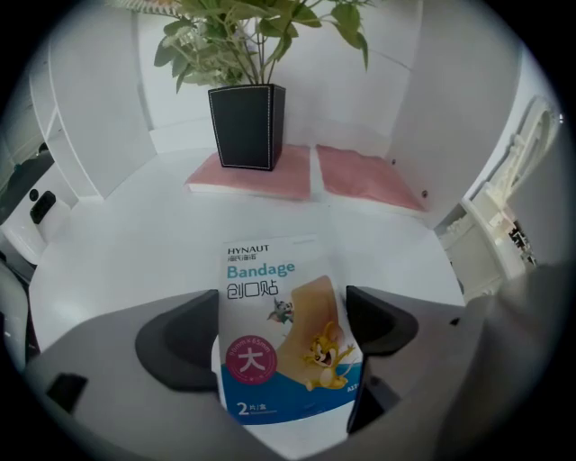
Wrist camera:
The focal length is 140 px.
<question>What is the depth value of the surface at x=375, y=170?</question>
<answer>Approximately 0.250 m</answer>
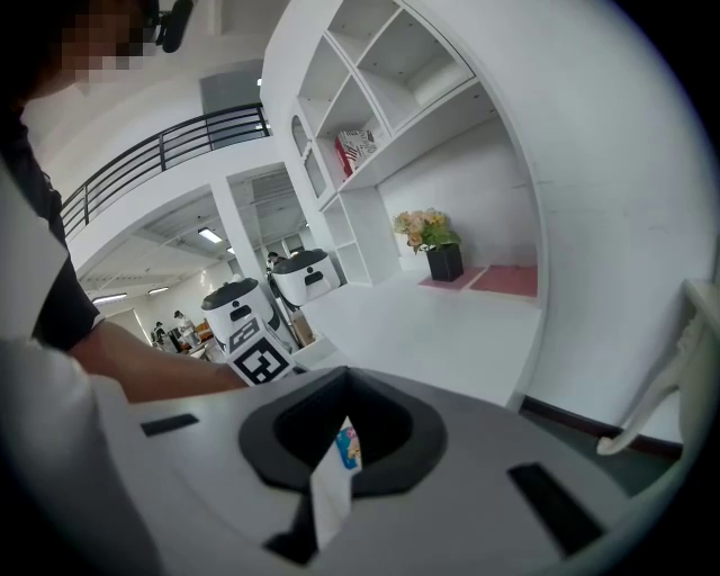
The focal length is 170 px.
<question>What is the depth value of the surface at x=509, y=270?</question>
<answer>Approximately 0.449 m</answer>
